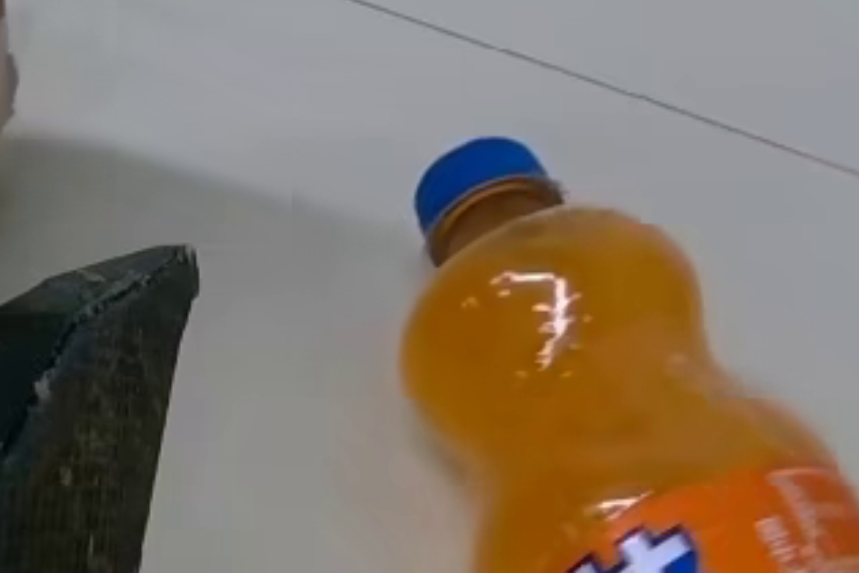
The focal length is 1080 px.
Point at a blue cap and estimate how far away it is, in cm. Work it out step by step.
Pixel: (475, 165)
Edges: (414, 201), (530, 152)
Span in pixels = √((530 − 414)² + (201 − 152)²) = 126 px
Actual span ≈ 2.7 cm
Distance from the camera = focal length × actual span ÷ span in pixels = 1080 × 2.7 ÷ 126 = 23.1 cm
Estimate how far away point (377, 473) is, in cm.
20.5
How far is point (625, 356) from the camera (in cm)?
18.2
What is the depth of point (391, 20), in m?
0.324
